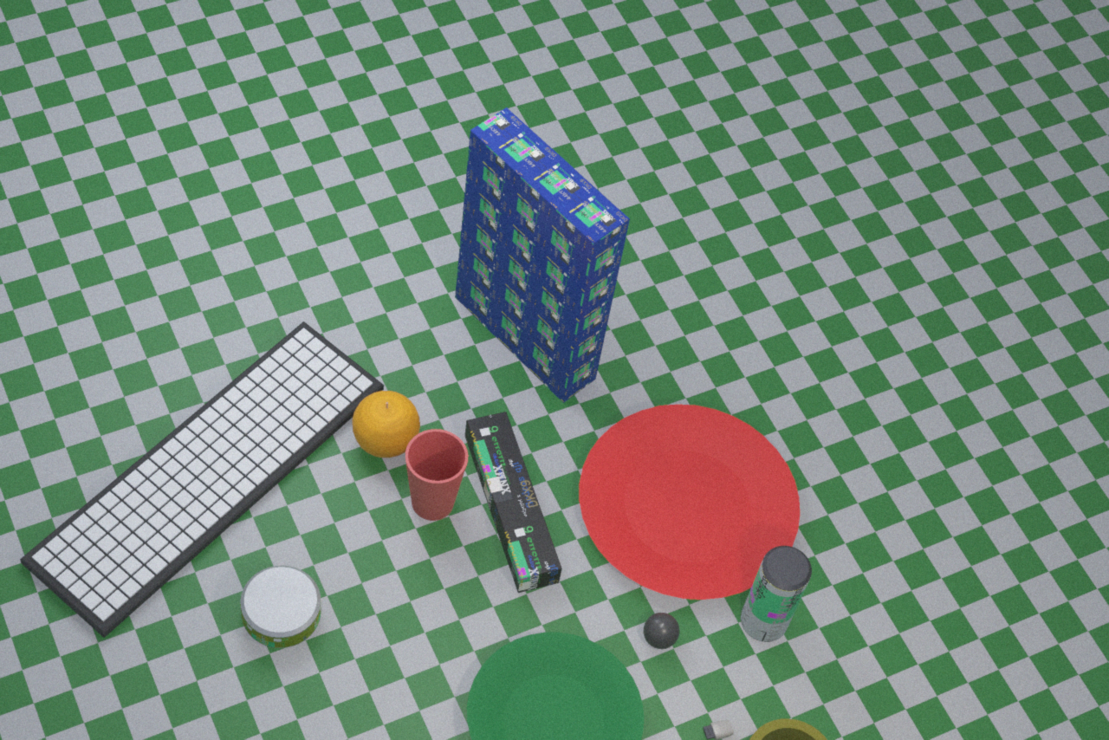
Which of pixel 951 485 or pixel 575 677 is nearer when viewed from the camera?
pixel 575 677

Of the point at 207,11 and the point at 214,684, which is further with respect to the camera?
the point at 207,11

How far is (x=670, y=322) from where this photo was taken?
230.8 centimetres

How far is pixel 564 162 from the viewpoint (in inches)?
79.70

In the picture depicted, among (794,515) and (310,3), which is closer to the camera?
(794,515)

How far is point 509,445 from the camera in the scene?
84.53 inches

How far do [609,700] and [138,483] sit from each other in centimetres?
57.3

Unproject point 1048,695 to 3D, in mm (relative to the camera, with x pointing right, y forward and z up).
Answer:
(544, 2082, -358)

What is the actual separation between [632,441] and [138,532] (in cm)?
56.8

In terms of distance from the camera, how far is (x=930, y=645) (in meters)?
2.101

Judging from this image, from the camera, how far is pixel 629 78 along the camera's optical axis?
8.271 ft

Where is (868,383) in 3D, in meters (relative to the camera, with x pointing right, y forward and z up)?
(0.380, 2.287, -0.016)

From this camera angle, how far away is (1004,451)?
2.252 m

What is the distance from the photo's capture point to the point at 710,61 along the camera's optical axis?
255.3 cm

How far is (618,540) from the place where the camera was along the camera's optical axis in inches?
83.54

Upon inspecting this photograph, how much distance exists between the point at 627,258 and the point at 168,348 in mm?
573

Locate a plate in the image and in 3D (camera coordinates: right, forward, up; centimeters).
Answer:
[688, 500], at (15.4, 216.8, -15.0)

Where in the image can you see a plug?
[718,730]

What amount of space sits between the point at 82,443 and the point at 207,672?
32.1 centimetres
